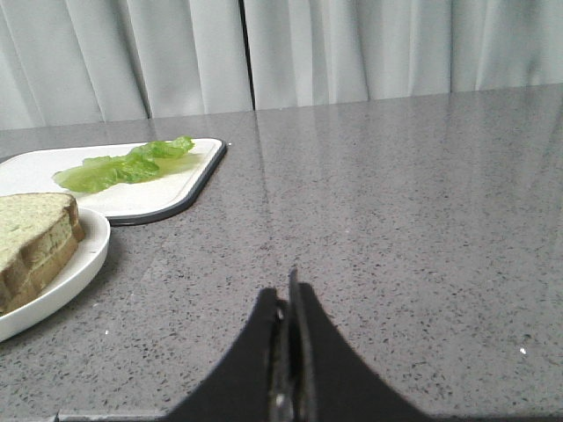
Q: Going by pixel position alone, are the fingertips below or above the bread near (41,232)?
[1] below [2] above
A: [1]
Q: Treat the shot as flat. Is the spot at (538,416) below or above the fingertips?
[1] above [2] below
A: [2]
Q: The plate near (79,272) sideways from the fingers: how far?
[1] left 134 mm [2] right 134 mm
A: [1]
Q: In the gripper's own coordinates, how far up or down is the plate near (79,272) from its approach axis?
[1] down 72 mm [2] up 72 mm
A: [1]
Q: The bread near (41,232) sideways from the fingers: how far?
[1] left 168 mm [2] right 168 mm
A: [1]
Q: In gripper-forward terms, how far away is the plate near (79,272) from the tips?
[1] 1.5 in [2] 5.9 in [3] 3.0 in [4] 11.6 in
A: [2]
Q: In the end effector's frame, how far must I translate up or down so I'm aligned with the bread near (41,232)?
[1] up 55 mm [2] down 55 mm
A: [2]
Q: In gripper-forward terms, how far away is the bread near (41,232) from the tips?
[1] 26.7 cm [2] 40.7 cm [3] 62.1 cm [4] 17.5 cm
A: [4]
